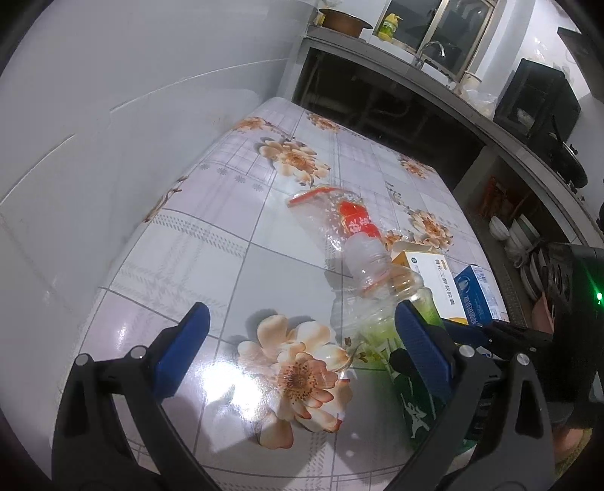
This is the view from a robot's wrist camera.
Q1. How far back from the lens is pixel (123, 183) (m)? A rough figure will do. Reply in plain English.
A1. The z-distance from the camera to pixel (123, 183) is 0.15m.

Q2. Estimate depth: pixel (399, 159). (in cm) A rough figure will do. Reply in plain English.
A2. The distance between the lens and pixel (399, 159) is 58cm.

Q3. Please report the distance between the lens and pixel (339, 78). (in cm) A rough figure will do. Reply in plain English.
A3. The depth of pixel (339, 78) is 119cm.

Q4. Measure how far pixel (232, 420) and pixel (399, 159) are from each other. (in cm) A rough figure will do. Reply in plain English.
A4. The direct distance between pixel (232, 420) and pixel (399, 159) works out to 66cm.

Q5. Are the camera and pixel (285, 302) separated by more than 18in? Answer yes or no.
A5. no

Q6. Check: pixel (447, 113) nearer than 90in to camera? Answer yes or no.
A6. yes

